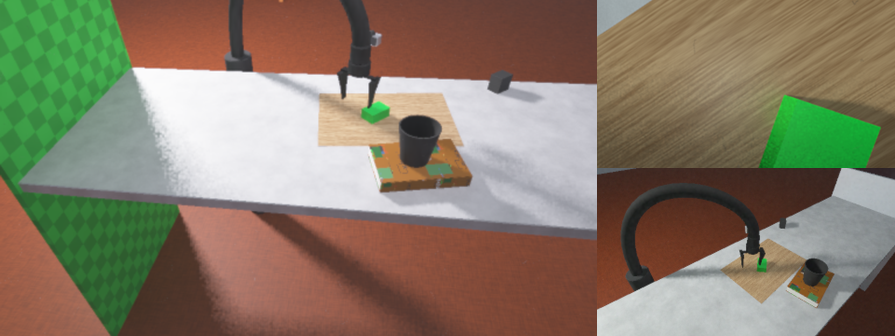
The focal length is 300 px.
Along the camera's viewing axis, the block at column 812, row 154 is 149mm out.
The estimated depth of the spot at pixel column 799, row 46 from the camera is 173mm.
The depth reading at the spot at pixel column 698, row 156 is 169mm.
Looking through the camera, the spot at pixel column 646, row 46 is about 163mm away.
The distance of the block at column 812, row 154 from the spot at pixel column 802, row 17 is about 76mm.
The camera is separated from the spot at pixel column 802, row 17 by 173mm.
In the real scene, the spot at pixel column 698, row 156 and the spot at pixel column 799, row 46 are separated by 85mm, point to point.
